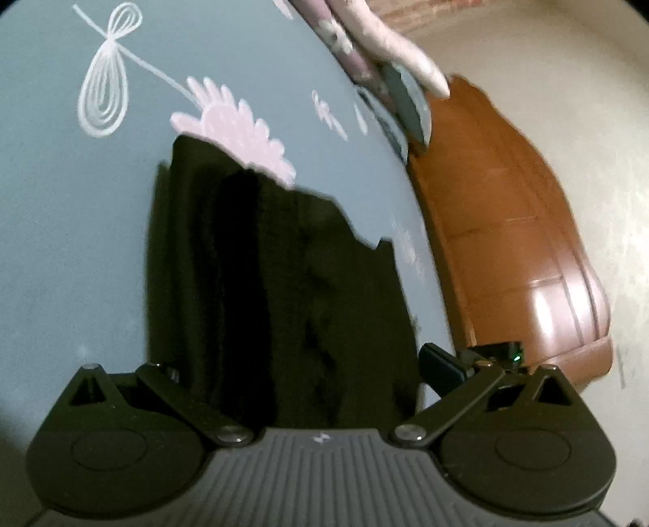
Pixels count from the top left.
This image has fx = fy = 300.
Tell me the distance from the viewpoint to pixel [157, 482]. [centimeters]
It's roughly 4.1 centimeters from the lens.
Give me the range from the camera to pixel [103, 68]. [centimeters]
Its depth is about 10.7 centimeters.
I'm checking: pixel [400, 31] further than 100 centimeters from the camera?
Yes.
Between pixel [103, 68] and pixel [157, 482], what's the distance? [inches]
It comes to 7.7 inches.
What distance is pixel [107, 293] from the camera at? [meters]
0.099 meters, roughly.
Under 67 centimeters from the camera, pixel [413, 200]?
No.
